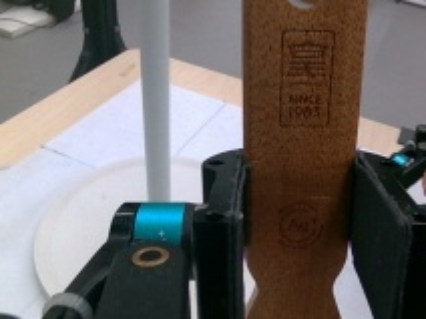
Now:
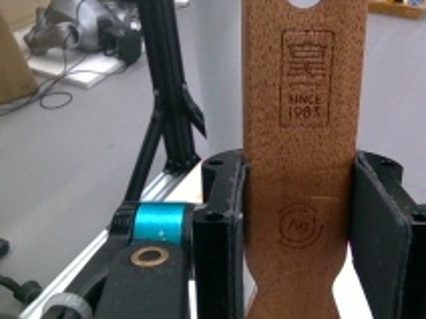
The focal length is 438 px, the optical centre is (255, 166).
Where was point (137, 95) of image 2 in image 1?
[67, 49]
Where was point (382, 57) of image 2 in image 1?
hidden
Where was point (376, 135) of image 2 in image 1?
hidden
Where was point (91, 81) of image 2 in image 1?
[16, 30]
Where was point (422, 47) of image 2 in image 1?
hidden
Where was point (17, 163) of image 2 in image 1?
out of view
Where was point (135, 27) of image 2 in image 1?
out of view
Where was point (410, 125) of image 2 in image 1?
hidden
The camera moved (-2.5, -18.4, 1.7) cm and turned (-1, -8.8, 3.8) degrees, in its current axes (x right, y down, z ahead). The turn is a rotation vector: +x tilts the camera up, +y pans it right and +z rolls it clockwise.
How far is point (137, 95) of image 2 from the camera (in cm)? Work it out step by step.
Match in image 1: (67, 49)
Lens distortion: small
Without the rotation = (67, 49) rotated by (1, 8.8, -3.8) degrees = (135, 57)
Parallax in y = 57 - 95 = -38 px
Pixels from centre = 57 - 166 = -109 px
Depth = (focal length × move down - pixels from centre × move ahead) / parallax = (438 × (-18.4) - (-109) × 1.7) / (-38) = (-8059.2 - (-185.3)) / (-38) = -7873.9 / (-38) = 207.2 cm
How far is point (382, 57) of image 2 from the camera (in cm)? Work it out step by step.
Match in image 1: hidden, so can't triangulate
Depth ≈ 223.0 cm
